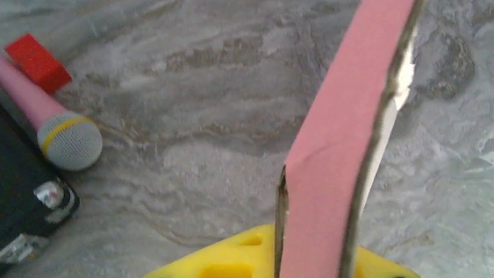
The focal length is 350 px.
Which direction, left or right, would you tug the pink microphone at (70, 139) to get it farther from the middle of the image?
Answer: Left
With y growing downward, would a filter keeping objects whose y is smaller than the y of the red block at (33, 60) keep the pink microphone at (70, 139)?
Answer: No
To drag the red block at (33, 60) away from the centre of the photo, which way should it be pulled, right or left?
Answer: Left
